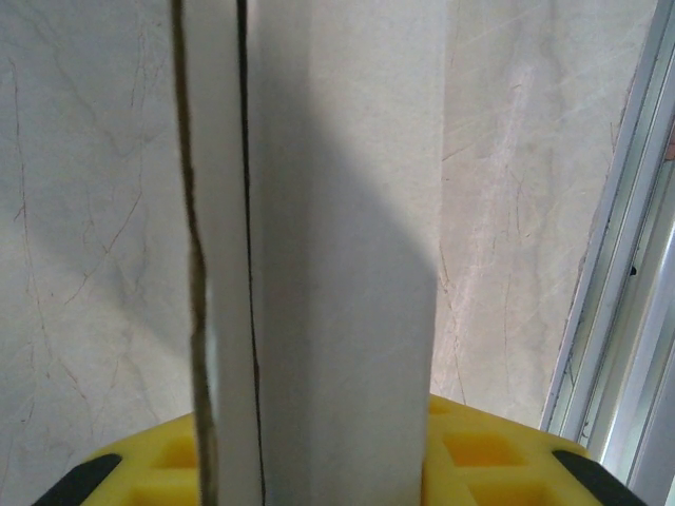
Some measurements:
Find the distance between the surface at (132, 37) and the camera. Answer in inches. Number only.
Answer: 6.8
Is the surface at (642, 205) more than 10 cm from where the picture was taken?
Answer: Yes
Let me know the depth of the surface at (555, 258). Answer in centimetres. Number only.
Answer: 19.2
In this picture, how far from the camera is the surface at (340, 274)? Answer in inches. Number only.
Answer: 2.2
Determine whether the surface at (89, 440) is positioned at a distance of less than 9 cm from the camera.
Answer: No
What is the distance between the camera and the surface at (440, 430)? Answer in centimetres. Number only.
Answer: 7.0
